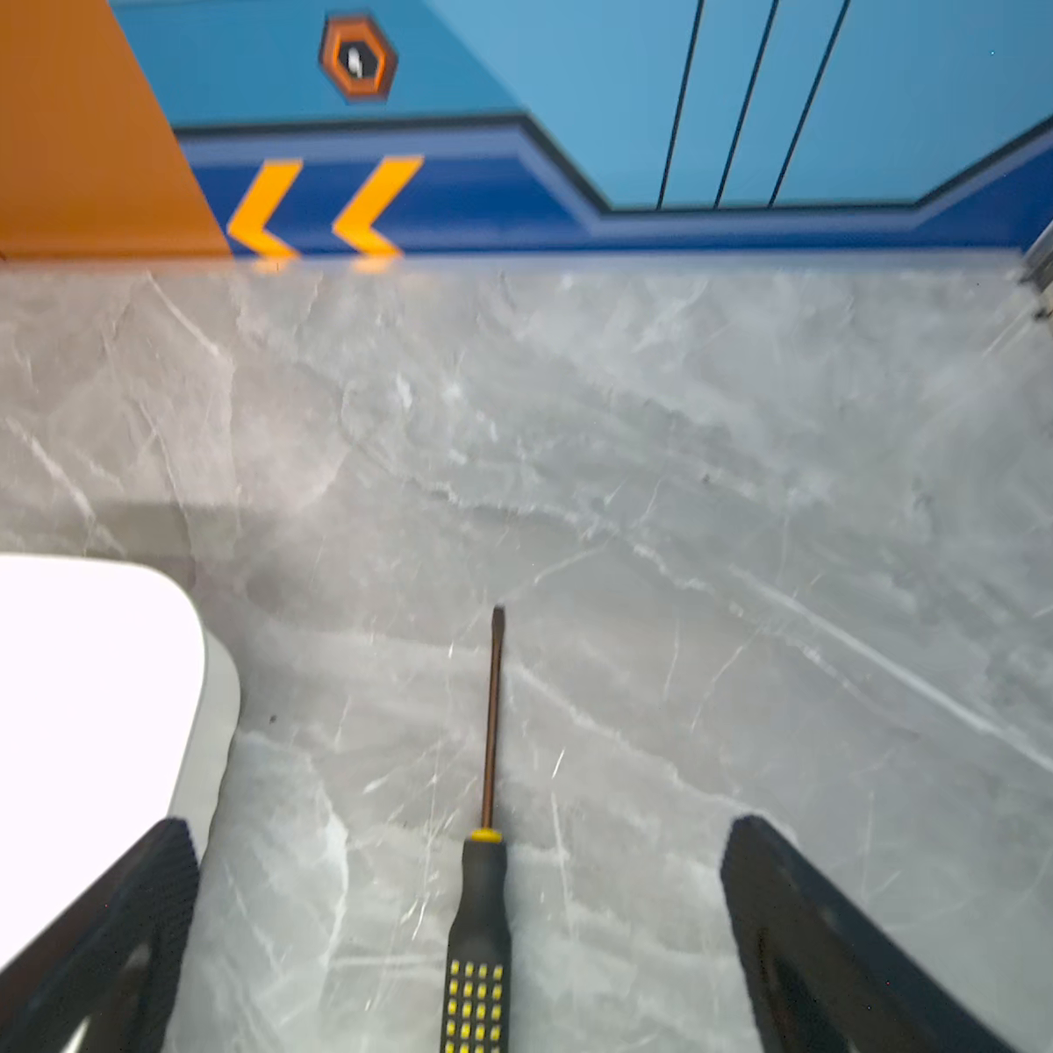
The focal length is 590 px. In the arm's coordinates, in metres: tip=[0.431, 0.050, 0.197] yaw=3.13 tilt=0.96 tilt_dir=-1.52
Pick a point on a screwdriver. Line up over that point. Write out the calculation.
Screwdriver: at (483, 911)
Where the gripper would land: (516, 861)
Offset right in the picture ≈ -0.013 m
Offset up in the picture ≈ -0.016 m
Picture right, in the arm's axes = (cos(yaw), sin(yaw)) = (cos(3.13), sin(3.13)) = (-1.000, 0.012)
Picture up, in the arm's axes = (-sin(yaw), cos(yaw)) = (-0.012, -1.000)
Move = offset right * picture right + offset up * picture up = -0.013 * (-1.000, 0.012) + (-0.016) * (-0.012, -1.000) = (0.013, 0.016) m
Target = tip + move = (0.431, 0.050) + (0.013, 0.016) = (0.444, 0.066) m
Distance to move = sqrt(0.013^2 + 0.016^2) = 0.021 m
Lined up to begin with (within 0.02 m)? 0.021 >= 0.02, so no
